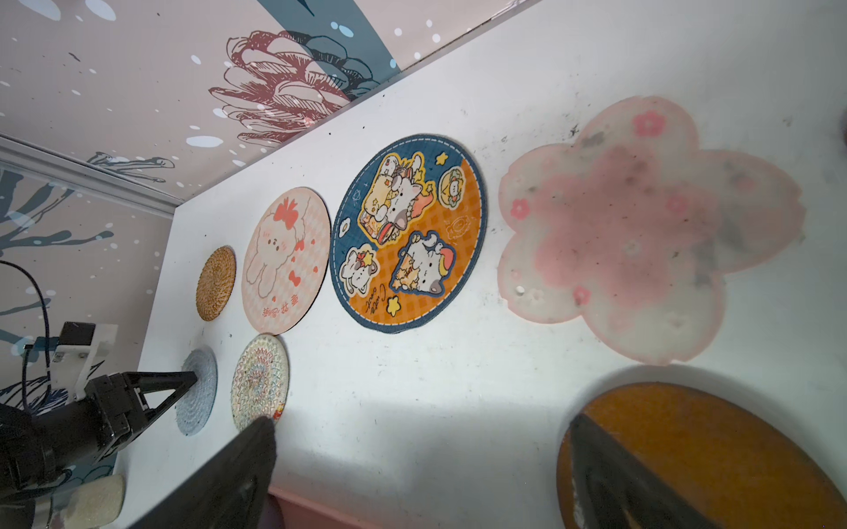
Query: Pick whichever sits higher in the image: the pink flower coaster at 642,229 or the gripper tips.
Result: the pink flower coaster at 642,229
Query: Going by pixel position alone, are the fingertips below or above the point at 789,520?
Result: above
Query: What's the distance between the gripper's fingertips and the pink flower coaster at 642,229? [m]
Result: ~0.172 m
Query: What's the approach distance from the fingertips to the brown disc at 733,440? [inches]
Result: ~1.0 in
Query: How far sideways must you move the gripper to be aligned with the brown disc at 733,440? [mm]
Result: right: 143 mm
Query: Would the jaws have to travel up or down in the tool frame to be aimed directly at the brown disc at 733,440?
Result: down
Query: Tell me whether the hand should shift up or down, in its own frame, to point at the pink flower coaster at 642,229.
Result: up
